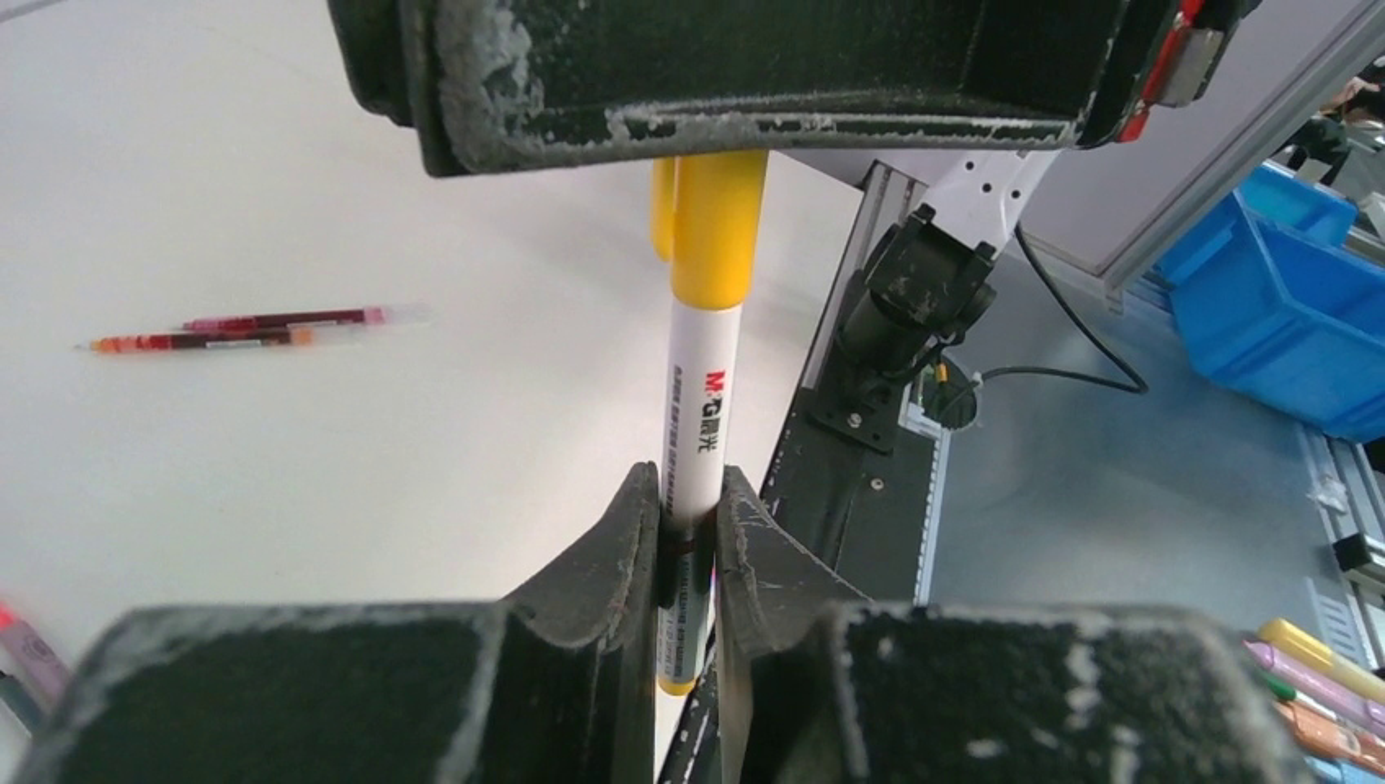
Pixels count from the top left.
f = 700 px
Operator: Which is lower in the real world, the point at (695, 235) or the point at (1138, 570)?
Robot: the point at (1138, 570)
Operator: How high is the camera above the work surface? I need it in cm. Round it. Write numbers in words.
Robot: forty centimetres
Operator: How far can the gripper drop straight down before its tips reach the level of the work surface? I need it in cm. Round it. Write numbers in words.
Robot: twenty-eight centimetres
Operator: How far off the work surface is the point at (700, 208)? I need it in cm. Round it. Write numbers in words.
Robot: thirty-five centimetres
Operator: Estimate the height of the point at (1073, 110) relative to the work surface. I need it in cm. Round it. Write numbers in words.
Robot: thirty-seven centimetres
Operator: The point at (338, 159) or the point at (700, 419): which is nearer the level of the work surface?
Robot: the point at (338, 159)
